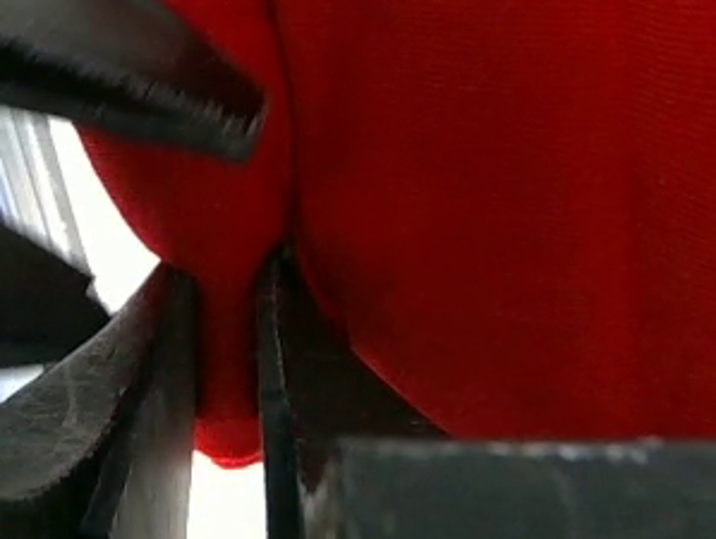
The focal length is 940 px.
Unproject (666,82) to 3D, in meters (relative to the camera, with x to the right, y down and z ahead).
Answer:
(0.030, -0.018, 0.092)

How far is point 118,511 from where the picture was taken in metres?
0.073

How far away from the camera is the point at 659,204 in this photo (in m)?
0.100

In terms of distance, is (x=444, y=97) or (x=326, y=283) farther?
(x=326, y=283)

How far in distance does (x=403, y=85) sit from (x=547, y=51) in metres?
0.022

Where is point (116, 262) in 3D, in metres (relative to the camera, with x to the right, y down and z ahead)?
(-0.068, -0.002, 0.260)

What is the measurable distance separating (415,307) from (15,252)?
0.054 meters

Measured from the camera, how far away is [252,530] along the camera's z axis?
0.823 feet

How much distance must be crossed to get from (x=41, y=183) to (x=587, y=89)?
22.6cm

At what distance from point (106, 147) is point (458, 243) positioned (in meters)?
0.050

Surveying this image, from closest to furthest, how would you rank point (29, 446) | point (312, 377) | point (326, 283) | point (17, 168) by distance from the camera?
1. point (29, 446)
2. point (312, 377)
3. point (326, 283)
4. point (17, 168)

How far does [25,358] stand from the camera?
4.40 inches

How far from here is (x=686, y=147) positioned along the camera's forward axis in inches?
3.71

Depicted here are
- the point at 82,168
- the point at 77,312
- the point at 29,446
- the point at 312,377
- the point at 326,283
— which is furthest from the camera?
the point at 82,168

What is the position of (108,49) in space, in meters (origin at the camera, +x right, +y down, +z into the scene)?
(-0.024, -0.021, 0.086)

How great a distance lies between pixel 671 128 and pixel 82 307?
0.074 metres

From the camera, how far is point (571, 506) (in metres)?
0.035

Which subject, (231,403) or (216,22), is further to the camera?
(231,403)

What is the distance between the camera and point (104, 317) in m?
0.124

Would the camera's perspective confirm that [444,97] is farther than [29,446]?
Yes

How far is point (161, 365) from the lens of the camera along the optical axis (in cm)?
10.0

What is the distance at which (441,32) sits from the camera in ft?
0.358

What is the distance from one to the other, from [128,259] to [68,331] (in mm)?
135
